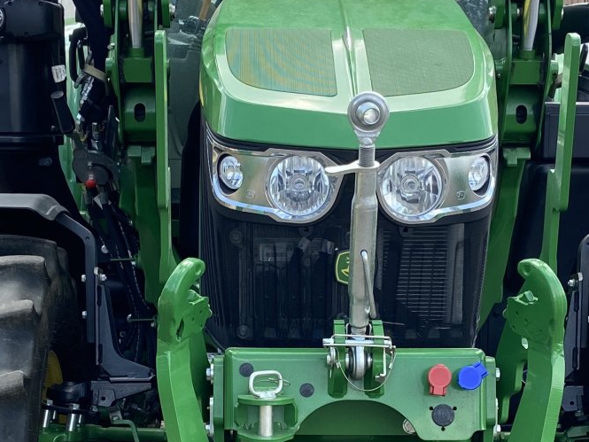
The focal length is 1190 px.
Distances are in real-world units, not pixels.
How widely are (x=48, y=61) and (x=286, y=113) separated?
4.87 ft

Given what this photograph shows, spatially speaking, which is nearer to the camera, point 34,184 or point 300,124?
point 300,124

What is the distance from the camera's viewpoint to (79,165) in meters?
3.56

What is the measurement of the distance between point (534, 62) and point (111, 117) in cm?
133

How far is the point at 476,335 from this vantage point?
3.25 meters

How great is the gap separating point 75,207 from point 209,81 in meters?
1.48

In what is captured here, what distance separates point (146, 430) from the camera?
10.5 ft

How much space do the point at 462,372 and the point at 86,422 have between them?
44.0 inches

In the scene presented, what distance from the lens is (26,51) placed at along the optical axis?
12.4ft

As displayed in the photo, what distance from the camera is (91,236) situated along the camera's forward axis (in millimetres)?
3165

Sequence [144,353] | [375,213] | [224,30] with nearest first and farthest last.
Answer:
[375,213] < [224,30] < [144,353]

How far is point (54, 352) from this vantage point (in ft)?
10.2

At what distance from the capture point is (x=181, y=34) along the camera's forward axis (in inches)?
138

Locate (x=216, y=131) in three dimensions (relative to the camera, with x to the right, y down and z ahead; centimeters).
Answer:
(-18, -20, 270)

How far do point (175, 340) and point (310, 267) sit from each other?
37 cm

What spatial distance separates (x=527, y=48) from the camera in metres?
3.11

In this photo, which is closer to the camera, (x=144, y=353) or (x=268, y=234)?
(x=268, y=234)

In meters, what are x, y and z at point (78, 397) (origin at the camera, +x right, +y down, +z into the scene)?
(-0.55, 0.44, 3.01)

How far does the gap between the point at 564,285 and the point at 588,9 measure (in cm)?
84

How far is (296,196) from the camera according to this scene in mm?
2623

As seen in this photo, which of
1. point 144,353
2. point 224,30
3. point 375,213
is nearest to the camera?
point 375,213

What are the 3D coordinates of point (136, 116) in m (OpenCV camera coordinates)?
(-0.43, -0.28, 3.19)

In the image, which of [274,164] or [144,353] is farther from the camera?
[144,353]
